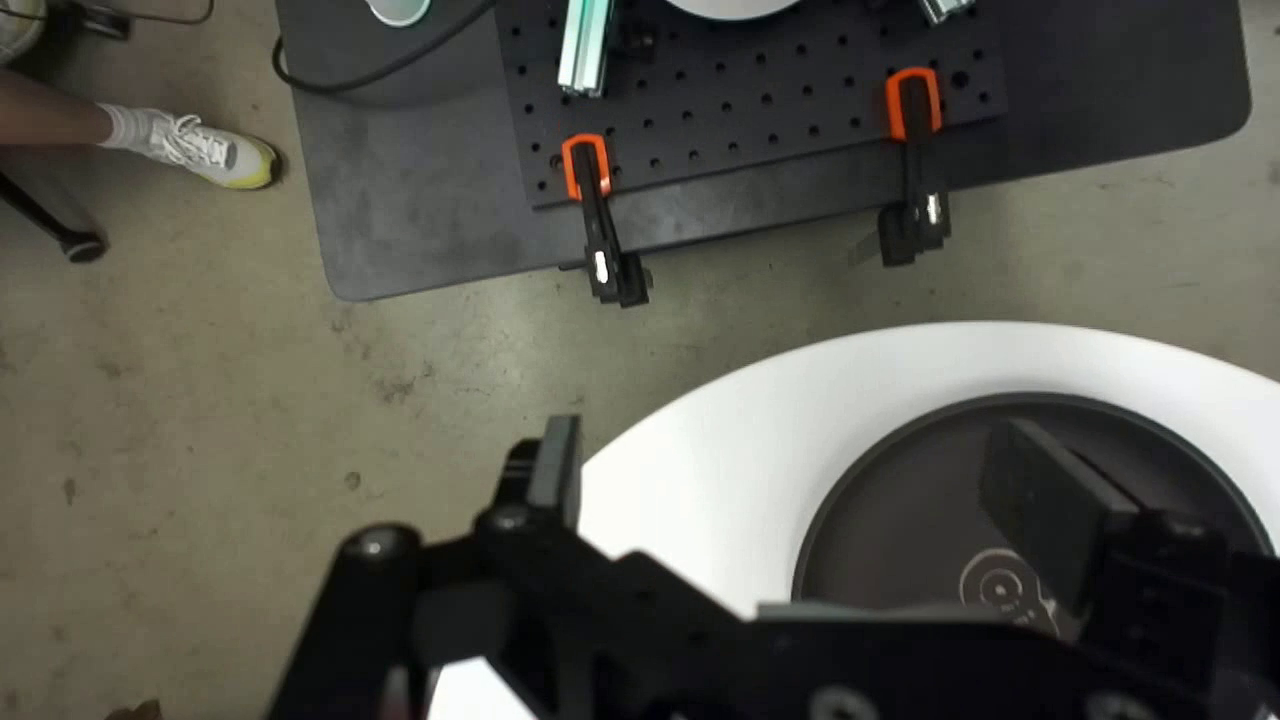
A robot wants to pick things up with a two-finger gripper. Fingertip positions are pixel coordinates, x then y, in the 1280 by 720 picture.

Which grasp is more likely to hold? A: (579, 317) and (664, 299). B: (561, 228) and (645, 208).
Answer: B

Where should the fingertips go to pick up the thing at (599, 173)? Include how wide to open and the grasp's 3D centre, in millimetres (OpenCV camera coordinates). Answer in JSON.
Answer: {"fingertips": [[578, 226], [627, 213]], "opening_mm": 34, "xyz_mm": [-24, -93, 488]}

